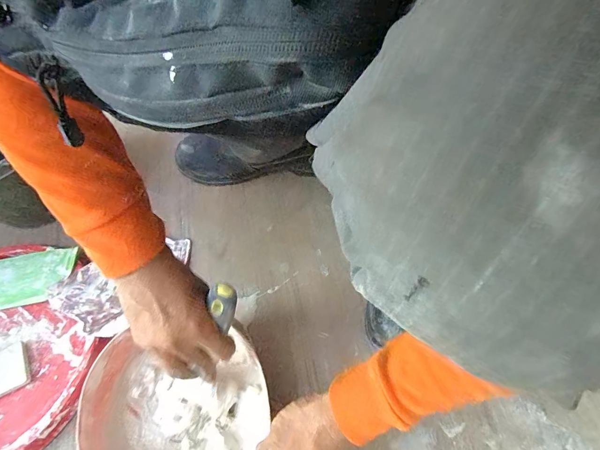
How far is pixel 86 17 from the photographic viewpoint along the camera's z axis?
16.2cm

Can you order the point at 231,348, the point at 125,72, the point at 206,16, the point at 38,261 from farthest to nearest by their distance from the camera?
the point at 38,261 → the point at 231,348 → the point at 125,72 → the point at 206,16

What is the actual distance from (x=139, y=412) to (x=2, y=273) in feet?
1.014

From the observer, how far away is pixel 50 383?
0.408 meters

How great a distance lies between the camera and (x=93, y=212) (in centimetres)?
26.8

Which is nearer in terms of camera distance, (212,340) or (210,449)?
(212,340)

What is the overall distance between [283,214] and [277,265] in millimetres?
96

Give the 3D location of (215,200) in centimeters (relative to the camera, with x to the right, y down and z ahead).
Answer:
(-14.7, -4.2, 58.1)

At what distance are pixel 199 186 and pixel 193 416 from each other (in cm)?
35.7

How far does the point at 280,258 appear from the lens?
20.73 inches

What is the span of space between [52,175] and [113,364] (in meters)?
0.266

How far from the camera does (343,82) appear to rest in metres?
0.129

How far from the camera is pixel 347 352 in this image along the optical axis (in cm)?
45.7

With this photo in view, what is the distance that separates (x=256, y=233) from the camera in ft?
1.807

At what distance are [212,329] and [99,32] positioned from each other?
0.832 feet

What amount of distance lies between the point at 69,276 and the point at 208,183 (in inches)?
10.12

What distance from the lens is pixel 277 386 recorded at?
17.00 inches

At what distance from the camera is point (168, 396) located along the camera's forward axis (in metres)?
0.399

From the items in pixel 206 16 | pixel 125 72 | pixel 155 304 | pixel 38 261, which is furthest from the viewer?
pixel 38 261

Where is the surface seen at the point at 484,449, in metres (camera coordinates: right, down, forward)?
(0.204, 0.253, 0.411)

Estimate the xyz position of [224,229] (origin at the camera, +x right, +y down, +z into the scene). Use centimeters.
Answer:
(-12.5, 0.8, 55.0)

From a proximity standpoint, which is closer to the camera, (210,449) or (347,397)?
(347,397)

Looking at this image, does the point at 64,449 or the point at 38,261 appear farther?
the point at 38,261
